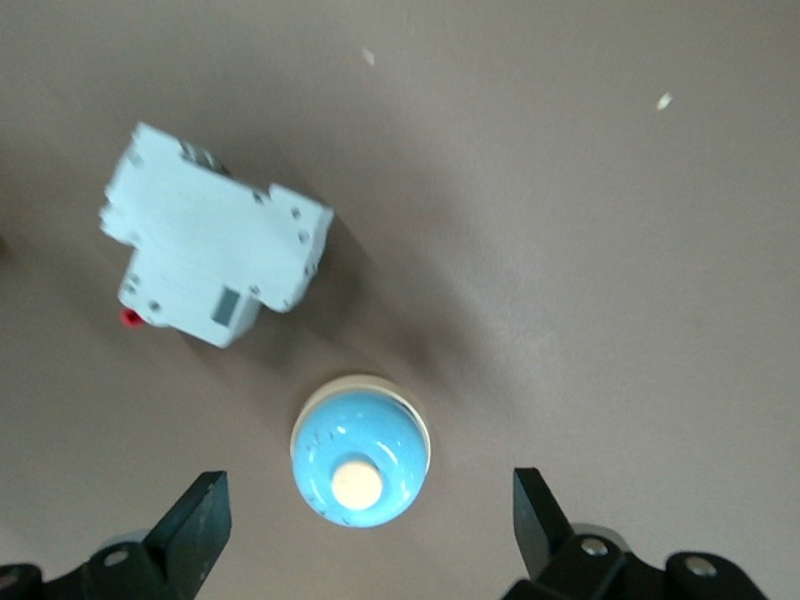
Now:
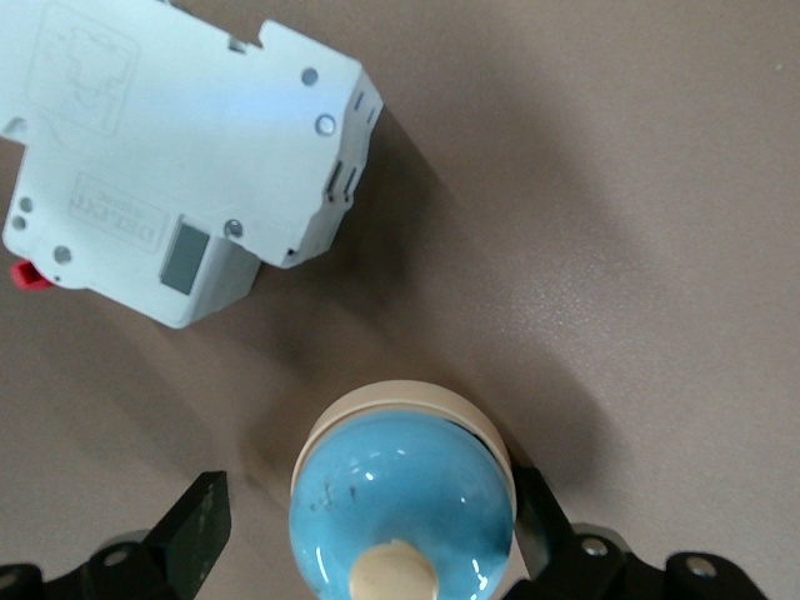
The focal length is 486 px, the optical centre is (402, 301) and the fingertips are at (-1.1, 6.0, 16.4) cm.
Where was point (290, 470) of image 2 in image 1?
[289, 433]
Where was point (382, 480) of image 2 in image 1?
[350, 430]
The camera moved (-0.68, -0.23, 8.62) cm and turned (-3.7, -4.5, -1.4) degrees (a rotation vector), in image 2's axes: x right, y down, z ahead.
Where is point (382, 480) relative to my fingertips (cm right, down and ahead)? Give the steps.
Match in image 1: (350, 430)
Lens distortion: small
With the camera's turn undone = (350, 430) rotated by (3.7, 4.5, 1.4) degrees = (386, 395)
Parallax in y = 395 − 480 = -85 px
Pixels from centre = 395 − 301 = 94 px
Depth = (focal length × move down − pixels from centre × move ahead) / parallax = (486 × (-0.23) − 94 × 8.62) / (-85) = (-111.78 − 810.28) / (-85) = -922.06 / (-85) = 10.8 cm
Right of the camera = (x − centre x) × depth / focal length = (382 − 402) × 10.8 / 486 = -0.4 cm
Down from the camera = (y − centre y) × depth / focal length = (480 − 301) × 10.8 / 486 = 4.0 cm
Offset = (right, down, depth) − fingertips = (-0.4, 4.0, 10.8) − (-1.1, 6.0, 16.4) = (0.7, -2.0, -5.6) cm
Between the fingers? no
